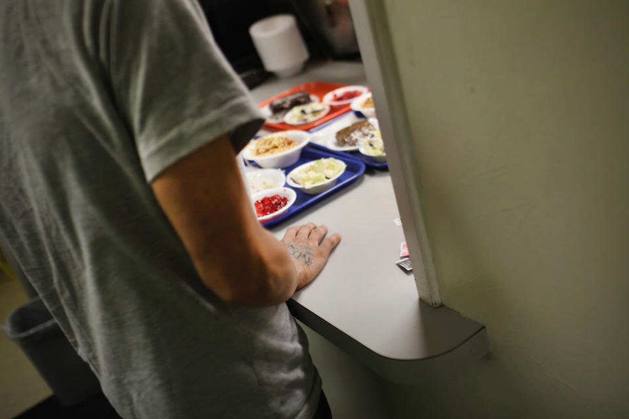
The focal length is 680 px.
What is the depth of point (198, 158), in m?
0.836
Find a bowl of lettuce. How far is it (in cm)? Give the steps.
Pixel: (316, 175)
Opposite edges: (286, 182), (345, 165)
Apparent size = √((345 − 286)² + (182 − 165)²) = 61 px
True size ≈ 12.6 cm
Distance from the camera = focal length × true size / apparent size = 680 × 12.6 / 61 = 140.5 cm
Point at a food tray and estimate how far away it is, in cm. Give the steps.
Pixel: (313, 200)
Opposite edges: (262, 224), (355, 160)
Apparent size = √((355 − 262)² + (224 − 160)²) = 113 px
True size ≈ 23.0 cm
Distance from the camera = focal length × true size / apparent size = 680 × 23.0 / 113 = 138.4 cm
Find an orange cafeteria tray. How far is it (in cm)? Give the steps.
Pixel: (312, 90)
Opposite edges: (265, 122), (346, 85)
Apparent size = √((346 − 265)² + (122 − 85)²) = 89 px
True size ≈ 25.6 cm
Distance from the camera = focal length × true size / apparent size = 680 × 25.6 / 89 = 195.6 cm
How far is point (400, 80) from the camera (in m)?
0.928
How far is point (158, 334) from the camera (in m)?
0.932
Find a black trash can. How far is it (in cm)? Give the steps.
Pixel: (52, 353)
Opposite edges: (18, 308), (86, 399)
Apparent size = √((86 − 18)² + (399 − 308)²) = 114 px
True size ≈ 30.2 cm
Distance from the camera = focal length × true size / apparent size = 680 × 30.2 / 114 = 180.1 cm
